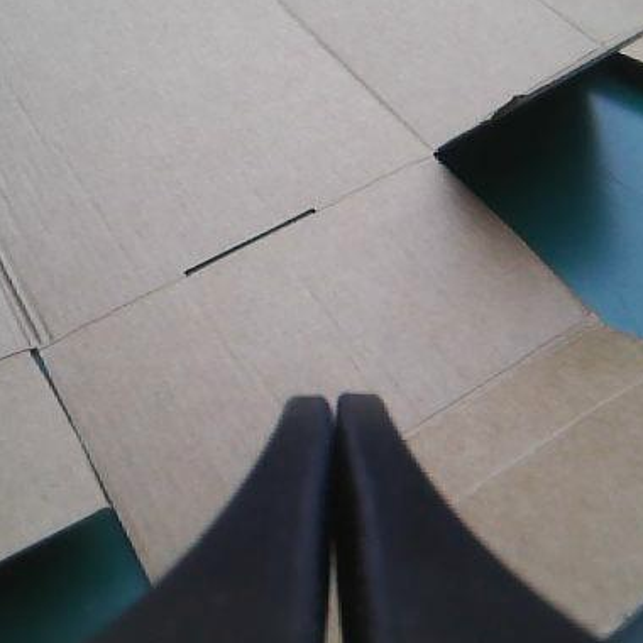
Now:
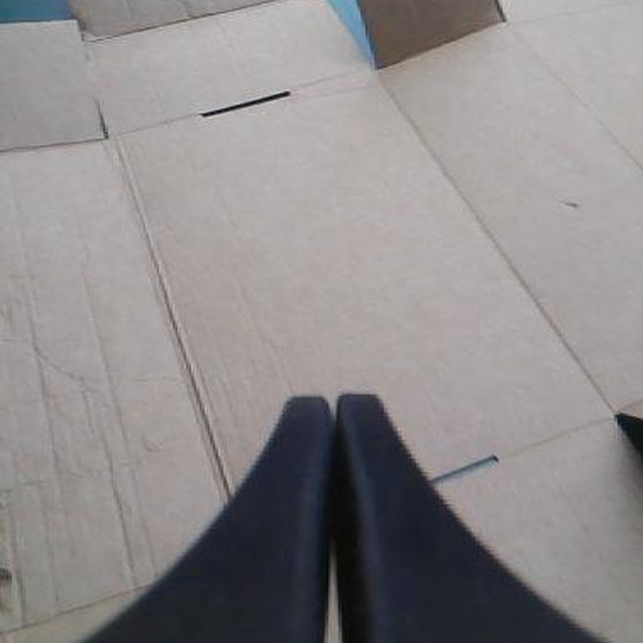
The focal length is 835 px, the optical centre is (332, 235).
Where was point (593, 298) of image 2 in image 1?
[403, 53]
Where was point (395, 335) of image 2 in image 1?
[194, 116]
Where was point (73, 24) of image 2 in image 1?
out of view
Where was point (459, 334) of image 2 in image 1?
[264, 104]
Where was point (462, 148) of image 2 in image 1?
out of view
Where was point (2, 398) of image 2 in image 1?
out of view
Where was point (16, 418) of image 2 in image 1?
out of view
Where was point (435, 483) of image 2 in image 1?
[248, 242]
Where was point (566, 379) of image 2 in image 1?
[380, 128]
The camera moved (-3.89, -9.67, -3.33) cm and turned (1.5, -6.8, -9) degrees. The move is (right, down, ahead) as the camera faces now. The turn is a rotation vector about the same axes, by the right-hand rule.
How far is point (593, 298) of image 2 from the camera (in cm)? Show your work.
Match in image 1: (403, 53)
Lens distortion: small
With the camera's turn undone = (403, 53) rotated by (-1.5, 6.8, 9) degrees = (530, 94)
Shift in y = 94 - 298 = -204 px
Pixels from centre = 94 - 235 = -141 px
Depth = (focal length · move down - pixels from centre · move ahead) / shift = (835 · (-9.67) - (-141) · (-3.33)) / (-204) = (-8074.45 - 469.53) / (-204) = -8543.98 / (-204) = 41.9 cm
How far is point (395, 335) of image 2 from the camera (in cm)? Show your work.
Match in image 1: (194, 116)
Lens distortion: small
With the camera's turn undone = (194, 116) rotated by (-1.5, 6.8, 9) degrees = (312, 127)
Shift in y = 127 - 335 = -208 px
Pixels from centre = 127 - 235 = -108 px
Depth = (focal length · move down - pixels from centre · move ahead) / shift = (835 · (-9.67) - (-108) · (-3.33)) / (-208) = (-8074.45 - 359.64) / (-208) = -8434.09 / (-208) = 40.5 cm
